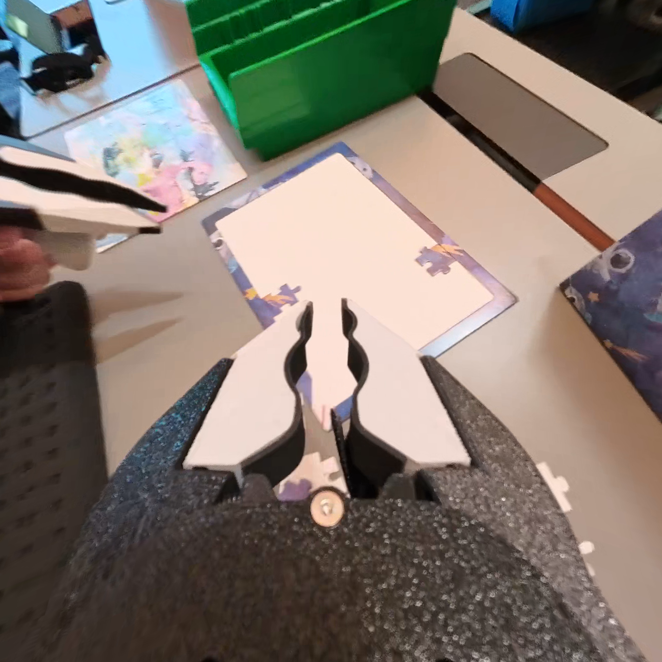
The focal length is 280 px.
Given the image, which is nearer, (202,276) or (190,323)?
(190,323)

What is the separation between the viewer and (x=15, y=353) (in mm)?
283

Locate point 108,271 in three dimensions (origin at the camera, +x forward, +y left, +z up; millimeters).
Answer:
(339, 272, 72)

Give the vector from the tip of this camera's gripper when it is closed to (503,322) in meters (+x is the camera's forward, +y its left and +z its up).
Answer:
(0.101, -0.159, -0.007)

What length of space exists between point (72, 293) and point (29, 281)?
0.311 ft

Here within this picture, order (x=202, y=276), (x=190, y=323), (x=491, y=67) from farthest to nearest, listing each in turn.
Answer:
(x=491, y=67), (x=202, y=276), (x=190, y=323)

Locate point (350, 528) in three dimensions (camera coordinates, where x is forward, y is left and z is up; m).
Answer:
(0.049, -0.003, -0.035)

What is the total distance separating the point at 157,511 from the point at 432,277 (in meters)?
0.278

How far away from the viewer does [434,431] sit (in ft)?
0.229

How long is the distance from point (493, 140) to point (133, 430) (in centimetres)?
50.9

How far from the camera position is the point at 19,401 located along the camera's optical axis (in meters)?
0.262

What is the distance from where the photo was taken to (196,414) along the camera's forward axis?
0.074 meters

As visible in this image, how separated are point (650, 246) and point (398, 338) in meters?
0.220

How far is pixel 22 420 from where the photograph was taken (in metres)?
0.254

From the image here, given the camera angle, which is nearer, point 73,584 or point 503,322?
point 73,584

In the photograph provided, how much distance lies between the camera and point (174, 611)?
0.040 meters

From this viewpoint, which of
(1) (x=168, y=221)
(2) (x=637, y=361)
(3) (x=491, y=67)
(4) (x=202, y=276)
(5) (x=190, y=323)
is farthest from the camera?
(3) (x=491, y=67)

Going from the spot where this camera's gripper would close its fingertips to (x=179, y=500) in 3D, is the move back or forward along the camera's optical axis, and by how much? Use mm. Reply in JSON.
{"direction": "back", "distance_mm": 96}

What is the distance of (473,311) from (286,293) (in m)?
0.186

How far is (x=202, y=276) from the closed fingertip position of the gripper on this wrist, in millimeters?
225

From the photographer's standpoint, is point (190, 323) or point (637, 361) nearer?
point (637, 361)

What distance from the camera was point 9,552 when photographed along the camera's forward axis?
213 mm

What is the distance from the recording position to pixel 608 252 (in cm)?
21.4

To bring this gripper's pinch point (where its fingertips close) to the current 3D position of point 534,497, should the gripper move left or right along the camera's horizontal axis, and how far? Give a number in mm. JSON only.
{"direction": "right", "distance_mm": 43}

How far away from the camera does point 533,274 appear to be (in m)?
0.267

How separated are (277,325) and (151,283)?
0.289m

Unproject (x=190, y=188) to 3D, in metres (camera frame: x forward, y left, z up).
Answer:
(0.375, 0.189, 0.193)
